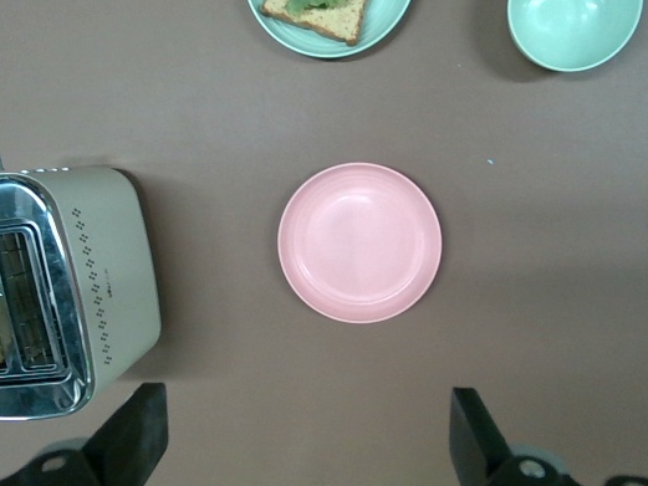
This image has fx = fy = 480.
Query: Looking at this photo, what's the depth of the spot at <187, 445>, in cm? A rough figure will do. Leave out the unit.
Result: 69
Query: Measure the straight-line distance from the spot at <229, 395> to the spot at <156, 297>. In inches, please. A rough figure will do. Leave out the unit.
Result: 7
